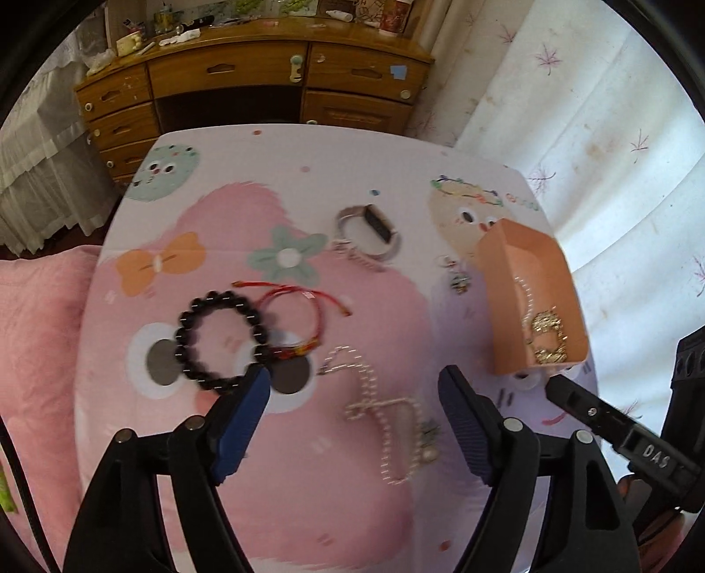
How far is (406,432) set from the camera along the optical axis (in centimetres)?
21.0

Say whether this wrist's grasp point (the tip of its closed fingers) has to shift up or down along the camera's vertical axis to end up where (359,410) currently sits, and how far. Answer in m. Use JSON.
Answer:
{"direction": "down", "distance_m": 0.057}

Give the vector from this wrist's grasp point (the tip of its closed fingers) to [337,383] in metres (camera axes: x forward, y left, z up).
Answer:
(0.086, 0.011, -0.035)

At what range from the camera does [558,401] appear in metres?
0.13

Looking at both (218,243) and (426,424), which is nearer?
(426,424)

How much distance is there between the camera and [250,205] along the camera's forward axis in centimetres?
26.9

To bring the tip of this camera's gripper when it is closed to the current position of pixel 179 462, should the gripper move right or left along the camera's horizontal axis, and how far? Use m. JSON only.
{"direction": "left", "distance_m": 0.047}

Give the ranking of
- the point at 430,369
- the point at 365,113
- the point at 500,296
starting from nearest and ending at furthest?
the point at 430,369, the point at 500,296, the point at 365,113

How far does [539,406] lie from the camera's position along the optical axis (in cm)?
24.1

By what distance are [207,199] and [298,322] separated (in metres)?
0.18

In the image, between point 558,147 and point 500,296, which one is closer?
point 500,296

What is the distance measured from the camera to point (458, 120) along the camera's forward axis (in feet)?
1.57

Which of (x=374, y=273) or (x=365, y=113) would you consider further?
(x=365, y=113)

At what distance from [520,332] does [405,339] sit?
0.372 ft

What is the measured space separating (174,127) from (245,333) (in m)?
0.89

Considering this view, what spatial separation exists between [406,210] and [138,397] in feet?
1.13

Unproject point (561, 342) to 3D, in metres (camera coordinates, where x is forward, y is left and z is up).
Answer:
(0.268, -0.270, -0.056)

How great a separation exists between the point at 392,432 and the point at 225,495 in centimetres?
15.3

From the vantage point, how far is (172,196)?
25.6 centimetres

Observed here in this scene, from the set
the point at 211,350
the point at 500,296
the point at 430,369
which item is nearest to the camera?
the point at 211,350

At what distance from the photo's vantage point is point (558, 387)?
0.13 m

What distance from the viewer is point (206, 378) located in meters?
0.19

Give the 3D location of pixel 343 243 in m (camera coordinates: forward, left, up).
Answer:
(0.250, 0.007, 0.052)

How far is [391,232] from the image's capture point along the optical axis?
0.866 feet

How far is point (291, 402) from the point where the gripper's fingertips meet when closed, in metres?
0.10

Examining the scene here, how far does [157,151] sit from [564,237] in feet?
2.20

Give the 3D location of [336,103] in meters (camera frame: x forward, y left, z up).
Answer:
(0.656, 0.043, 0.584)
